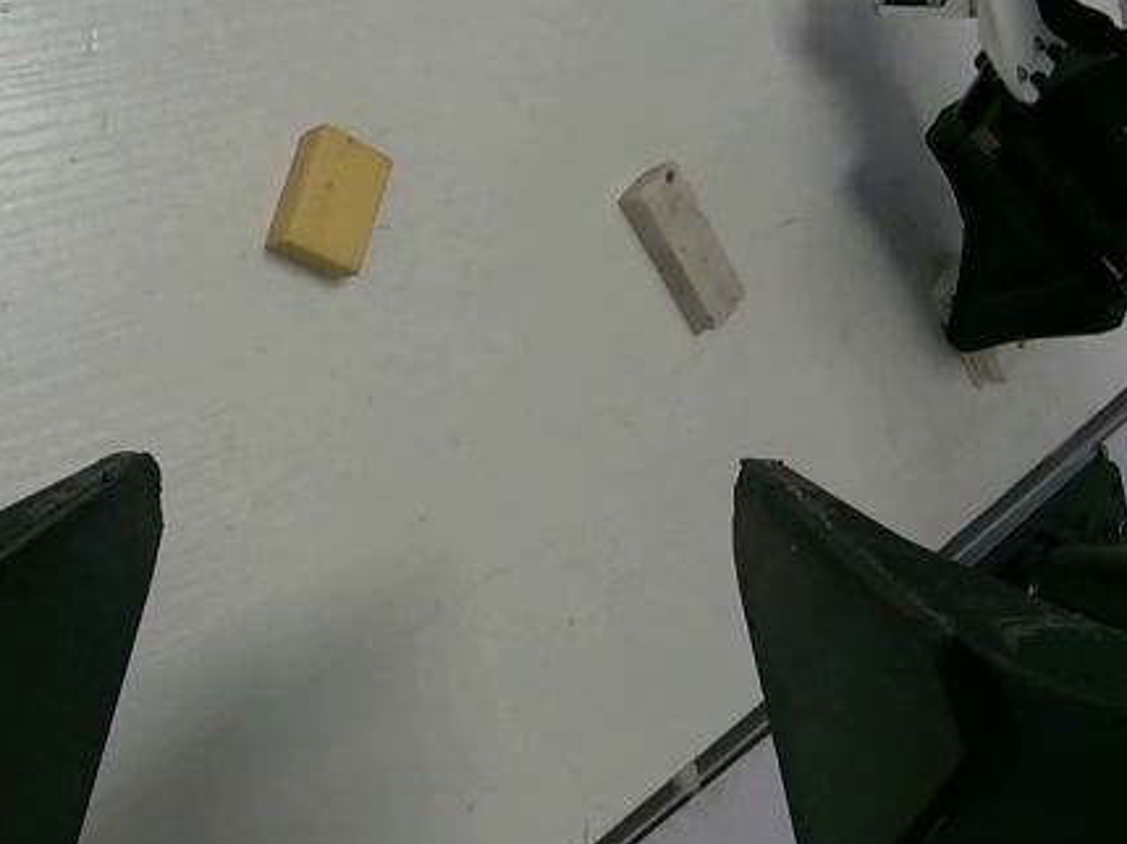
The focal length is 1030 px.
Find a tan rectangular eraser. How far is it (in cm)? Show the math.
Location: (328, 200)
Endpoints: (309, 268), (353, 136)
Apparent span = √((353 − 309)² + (268 − 136)²) = 139 px
Real span ≈ 3.5 cm
Distance from the camera = focal length × real span / apparent span = 1030 × 3.5 / 139 = 25.9 cm
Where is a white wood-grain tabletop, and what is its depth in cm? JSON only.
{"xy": [56, 40], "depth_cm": 22.8}
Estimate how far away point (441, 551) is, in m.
0.284
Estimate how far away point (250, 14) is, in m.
0.257
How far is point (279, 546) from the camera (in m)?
0.255
